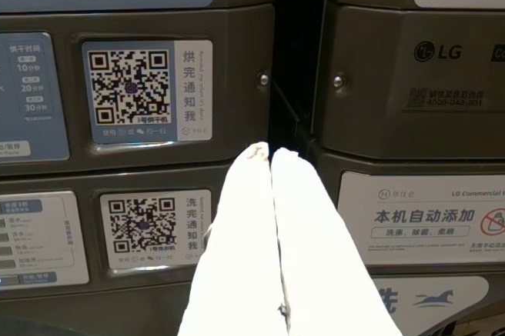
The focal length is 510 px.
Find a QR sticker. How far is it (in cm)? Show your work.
Location: (128, 71)
Edges: (91, 88), (171, 85)
Apparent span = √((171 - 91)² + (88 - 85)²) = 80 px
Physical span ≈ 6.3 cm
Depth = focal length × physical span / apparent span = 510 × 6.3 / 80 = 40.2 cm
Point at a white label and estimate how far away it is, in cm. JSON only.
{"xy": [440, 217], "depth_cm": 49.2}
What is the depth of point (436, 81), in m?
0.42
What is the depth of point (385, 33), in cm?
40.2
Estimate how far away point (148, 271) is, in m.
0.50
